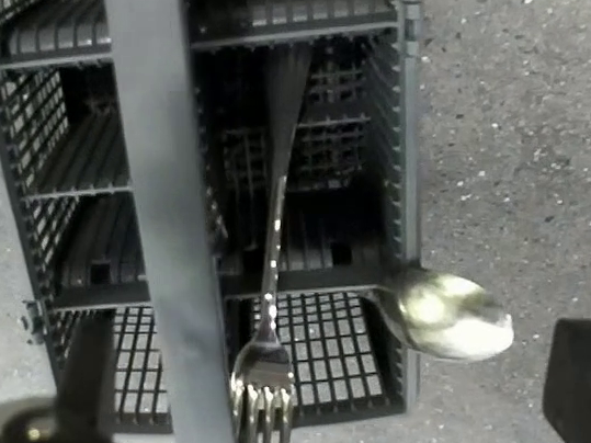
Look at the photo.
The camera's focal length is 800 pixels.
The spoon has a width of 30 mm.
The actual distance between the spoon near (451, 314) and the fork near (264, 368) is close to 68 mm.
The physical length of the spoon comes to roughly 55 mm.
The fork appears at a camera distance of 293 mm.
